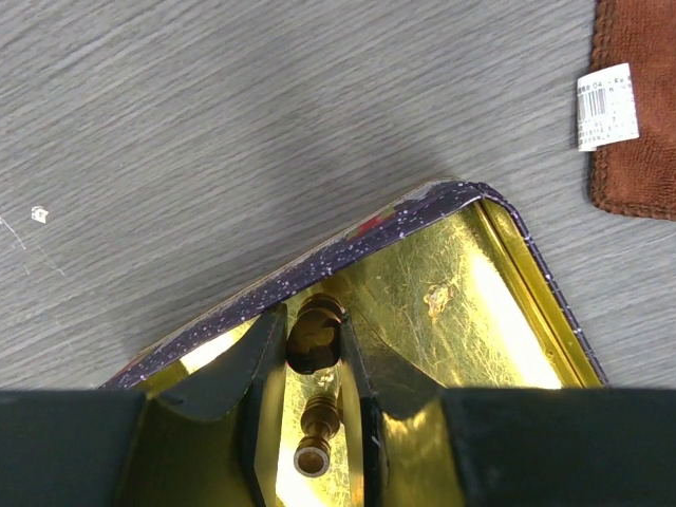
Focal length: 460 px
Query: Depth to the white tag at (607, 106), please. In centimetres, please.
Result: 15.3 centimetres
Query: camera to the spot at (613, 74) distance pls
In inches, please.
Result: 6.0 inches
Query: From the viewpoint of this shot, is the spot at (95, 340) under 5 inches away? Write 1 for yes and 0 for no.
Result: 0
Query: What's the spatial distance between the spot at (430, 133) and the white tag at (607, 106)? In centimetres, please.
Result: 5.8 centimetres
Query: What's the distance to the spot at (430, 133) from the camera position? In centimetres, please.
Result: 17.0 centimetres
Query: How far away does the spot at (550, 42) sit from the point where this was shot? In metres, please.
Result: 0.160 metres
